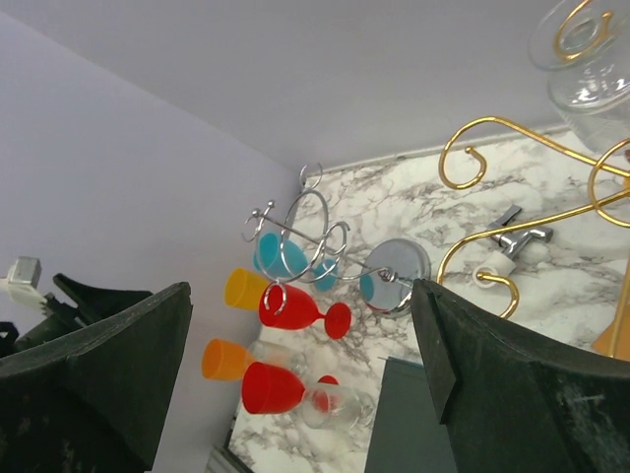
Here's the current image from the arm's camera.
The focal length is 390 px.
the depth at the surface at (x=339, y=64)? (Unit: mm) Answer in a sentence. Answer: The picture puts the surface at (x=339, y=64) at a depth of 612 millimetres.
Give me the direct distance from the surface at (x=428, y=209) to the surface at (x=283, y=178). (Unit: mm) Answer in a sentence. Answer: In the real scene, the surface at (x=428, y=209) and the surface at (x=283, y=178) are separated by 482 millimetres, point to point.
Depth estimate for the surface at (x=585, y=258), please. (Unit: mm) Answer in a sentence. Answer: The estimated depth of the surface at (x=585, y=258) from the camera is 497 millimetres.
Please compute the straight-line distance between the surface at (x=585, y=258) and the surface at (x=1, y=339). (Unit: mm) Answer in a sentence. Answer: A straight line from the surface at (x=585, y=258) to the surface at (x=1, y=339) would be 734 millimetres long.
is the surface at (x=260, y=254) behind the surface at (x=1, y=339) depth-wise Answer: yes
